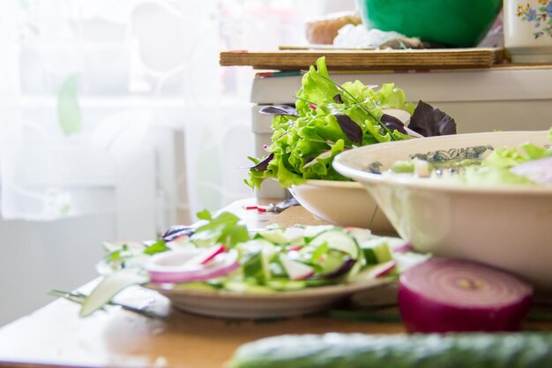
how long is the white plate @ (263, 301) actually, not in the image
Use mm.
~164 mm
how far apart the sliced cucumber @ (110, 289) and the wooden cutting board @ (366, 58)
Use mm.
~648 mm
